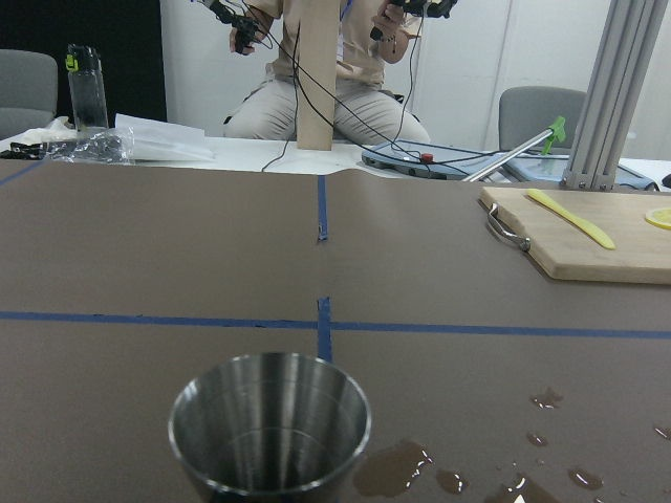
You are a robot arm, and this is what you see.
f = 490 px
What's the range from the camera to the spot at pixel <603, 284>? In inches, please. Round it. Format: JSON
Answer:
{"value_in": 18}
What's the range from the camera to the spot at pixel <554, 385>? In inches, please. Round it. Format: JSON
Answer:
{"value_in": 12}
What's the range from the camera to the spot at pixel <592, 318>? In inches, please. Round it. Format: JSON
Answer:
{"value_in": 15}
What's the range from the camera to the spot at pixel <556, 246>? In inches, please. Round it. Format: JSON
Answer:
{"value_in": 19}
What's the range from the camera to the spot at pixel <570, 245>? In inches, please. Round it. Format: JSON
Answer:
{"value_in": 19}
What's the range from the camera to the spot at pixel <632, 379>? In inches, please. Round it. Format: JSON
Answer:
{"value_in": 13}
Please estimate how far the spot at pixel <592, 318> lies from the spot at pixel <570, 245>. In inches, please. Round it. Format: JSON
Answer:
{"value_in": 4}
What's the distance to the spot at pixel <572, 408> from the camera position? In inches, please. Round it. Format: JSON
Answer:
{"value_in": 12}
